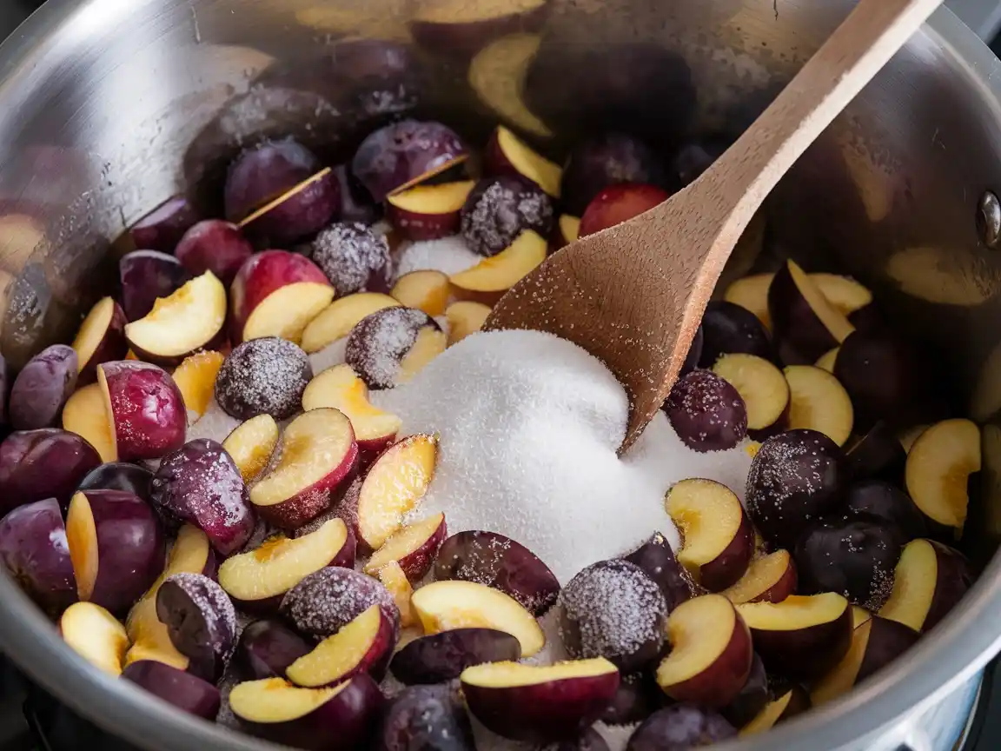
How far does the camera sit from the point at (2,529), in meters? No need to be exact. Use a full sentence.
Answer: The camera sees the point at (2,529) at a depth of 0.45 m.
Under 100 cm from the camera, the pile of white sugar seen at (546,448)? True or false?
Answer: True
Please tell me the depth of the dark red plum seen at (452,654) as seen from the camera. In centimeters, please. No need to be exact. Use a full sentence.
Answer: From where the picture was taken, the dark red plum seen at (452,654) is about 43 cm away.
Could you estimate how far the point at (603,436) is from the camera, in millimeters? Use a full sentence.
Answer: The distance from the camera to the point at (603,436) is 500 mm.
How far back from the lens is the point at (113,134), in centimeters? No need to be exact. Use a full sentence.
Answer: The range from the camera to the point at (113,134) is 53 cm.
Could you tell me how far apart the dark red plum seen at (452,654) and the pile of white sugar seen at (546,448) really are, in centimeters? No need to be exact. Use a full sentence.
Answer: The dark red plum seen at (452,654) and the pile of white sugar seen at (546,448) are 8 cm apart.
